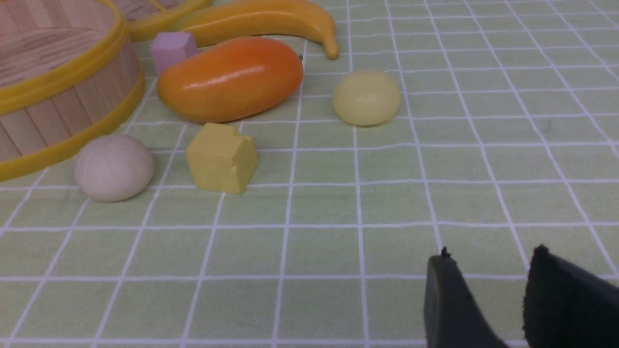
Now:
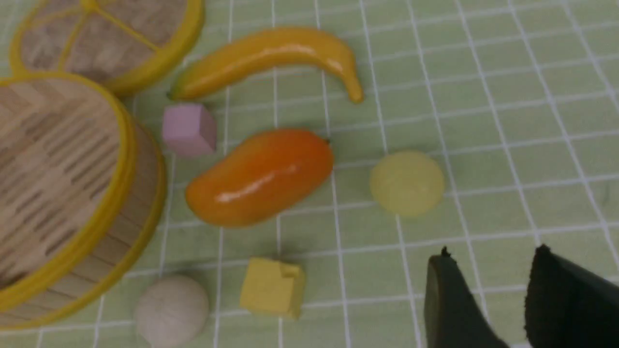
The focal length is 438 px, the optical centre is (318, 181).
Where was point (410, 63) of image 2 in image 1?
[383, 40]
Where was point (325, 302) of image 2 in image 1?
[272, 183]
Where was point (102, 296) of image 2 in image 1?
[47, 168]
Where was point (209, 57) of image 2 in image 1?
[207, 12]
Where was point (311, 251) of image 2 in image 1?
[267, 147]
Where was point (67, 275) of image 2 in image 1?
[23, 113]
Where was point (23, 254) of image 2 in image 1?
out of view
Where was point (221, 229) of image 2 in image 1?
[184, 127]
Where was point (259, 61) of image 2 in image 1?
[251, 21]
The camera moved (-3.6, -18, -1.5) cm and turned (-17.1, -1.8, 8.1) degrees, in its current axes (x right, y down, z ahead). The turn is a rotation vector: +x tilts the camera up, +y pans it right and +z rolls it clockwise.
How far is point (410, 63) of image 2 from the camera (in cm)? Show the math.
Match in image 1: (383, 40)
Lens distortion: small
With the camera's turn undone = (383, 40) rotated by (17.1, 1.8, -8.1) degrees = (375, -137)
Shift in y = -137 - 63 = -200 px
Pixels from centre = -137 - 181 = -318 px
Depth = (focal length × move down - pixels from centre × move ahead) / shift = (438 × (-18) - (-318) × (-1.5)) / (-200) = (-7884 - 477) / (-200) = -8361 / (-200) = 41.8 cm
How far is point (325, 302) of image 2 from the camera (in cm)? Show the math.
Match in image 1: (272, 183)
Lens distortion: small
With the camera's turn undone = (272, 183) rotated by (17.1, 1.8, -8.1) degrees = (276, 55)
Shift in y = 55 - 302 = -247 px
Pixels from centre = 55 - 181 = -126 px
Depth = (focal length × move down - pixels from centre × move ahead) / shift = (438 × (-18) - (-126) × (-1.5)) / (-247) = (-7884 - 189) / (-247) = -8073 / (-247) = 32.7 cm
